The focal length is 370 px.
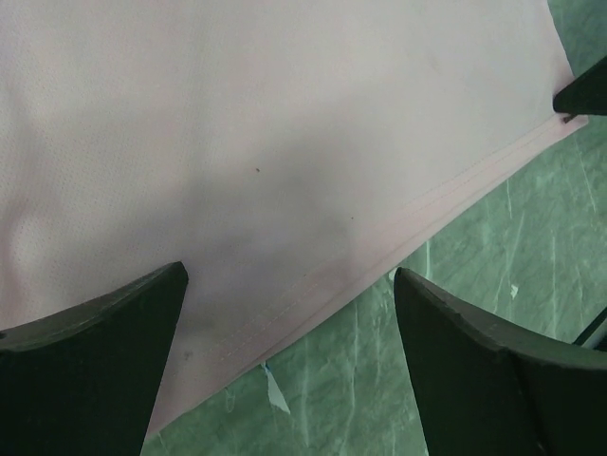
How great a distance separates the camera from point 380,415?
203 millimetres

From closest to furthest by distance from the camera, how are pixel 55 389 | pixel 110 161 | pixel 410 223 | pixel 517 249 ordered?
pixel 55 389 → pixel 110 161 → pixel 410 223 → pixel 517 249

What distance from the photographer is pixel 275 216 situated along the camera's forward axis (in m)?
0.17

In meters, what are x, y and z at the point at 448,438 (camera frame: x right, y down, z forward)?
(0.037, 0.052, 0.092)

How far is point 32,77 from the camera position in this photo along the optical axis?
13.0cm

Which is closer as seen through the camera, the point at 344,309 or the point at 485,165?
the point at 344,309

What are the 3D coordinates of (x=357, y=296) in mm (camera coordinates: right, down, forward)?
(28, 34, 193)

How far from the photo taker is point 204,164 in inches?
6.17

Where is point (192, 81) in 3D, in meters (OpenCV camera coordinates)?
(-0.046, -0.062, 0.154)

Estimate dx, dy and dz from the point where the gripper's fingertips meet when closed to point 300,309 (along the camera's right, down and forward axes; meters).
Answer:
(0.005, 0.020, 0.028)

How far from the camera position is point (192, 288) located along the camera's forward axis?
15.5 cm

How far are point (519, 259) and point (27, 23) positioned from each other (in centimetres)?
29.1

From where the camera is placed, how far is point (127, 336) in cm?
10.3

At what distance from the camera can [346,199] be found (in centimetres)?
18.6

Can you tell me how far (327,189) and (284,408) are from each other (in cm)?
10.7

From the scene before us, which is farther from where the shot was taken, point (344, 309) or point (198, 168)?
point (344, 309)

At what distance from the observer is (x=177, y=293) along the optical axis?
14.2 cm

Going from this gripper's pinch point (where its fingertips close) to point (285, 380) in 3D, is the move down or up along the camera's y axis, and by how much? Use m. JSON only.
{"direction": "down", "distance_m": 0.054}

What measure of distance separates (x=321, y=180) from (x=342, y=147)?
0.067 feet

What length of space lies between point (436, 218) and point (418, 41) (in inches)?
3.92

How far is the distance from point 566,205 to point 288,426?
257 millimetres

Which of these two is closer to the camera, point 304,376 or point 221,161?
point 221,161

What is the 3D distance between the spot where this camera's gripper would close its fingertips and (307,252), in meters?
0.03

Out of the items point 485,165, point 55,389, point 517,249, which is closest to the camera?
point 55,389

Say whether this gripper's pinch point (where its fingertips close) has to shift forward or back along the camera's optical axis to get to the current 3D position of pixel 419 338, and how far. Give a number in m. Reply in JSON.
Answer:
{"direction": "back", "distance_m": 0.034}

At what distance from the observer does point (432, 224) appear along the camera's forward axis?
21.1 cm

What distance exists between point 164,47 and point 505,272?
9.43 inches
